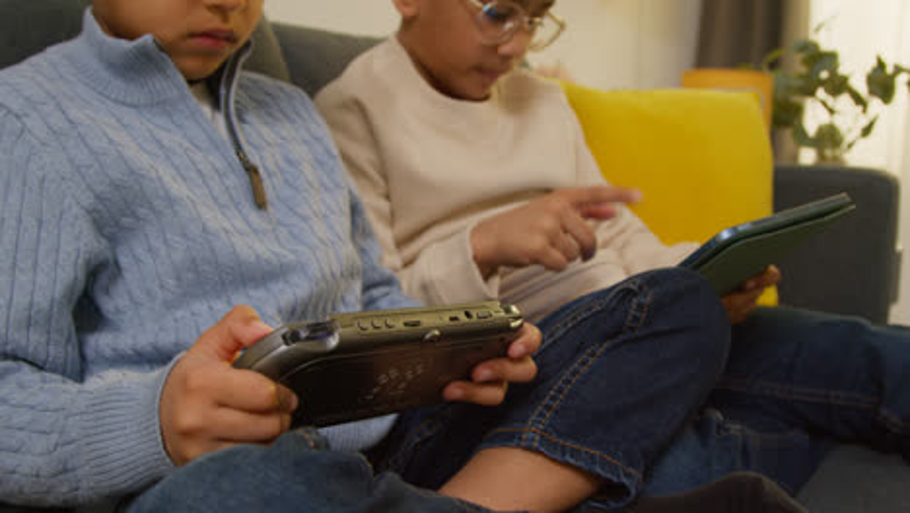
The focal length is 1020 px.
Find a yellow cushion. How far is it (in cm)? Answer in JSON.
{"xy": [681, 156], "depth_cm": 153.2}
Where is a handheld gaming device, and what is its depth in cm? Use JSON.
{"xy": [380, 358], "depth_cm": 72.3}
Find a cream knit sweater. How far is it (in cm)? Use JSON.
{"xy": [469, 181], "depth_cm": 119.1}
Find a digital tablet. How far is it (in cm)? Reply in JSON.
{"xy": [763, 241], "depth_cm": 93.3}
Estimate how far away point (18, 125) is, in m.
0.797
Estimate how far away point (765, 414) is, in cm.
110.8
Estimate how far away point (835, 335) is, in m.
1.116
